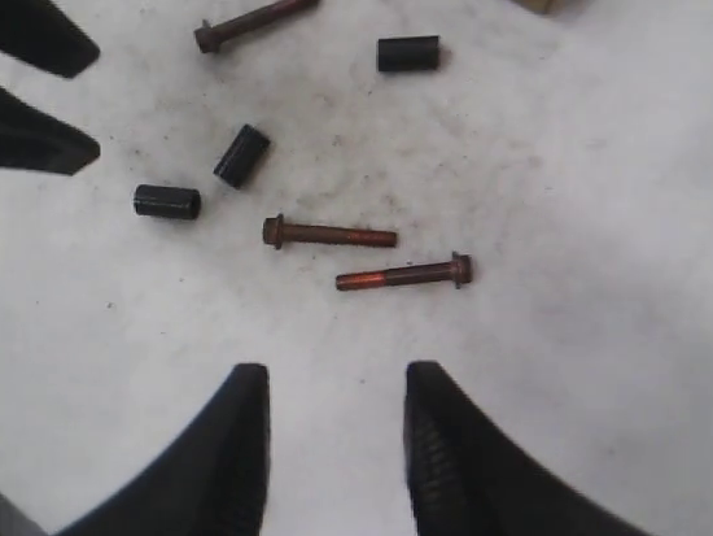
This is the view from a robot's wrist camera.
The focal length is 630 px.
Distance of the point at 88,530 from the lens? 6.7 cm
Is the point at 175,523 or is the point at 656,7 the farther one from the camera? the point at 656,7
Which has the larger distance to the camera, the point at 324,121 or the point at 26,38? the point at 324,121
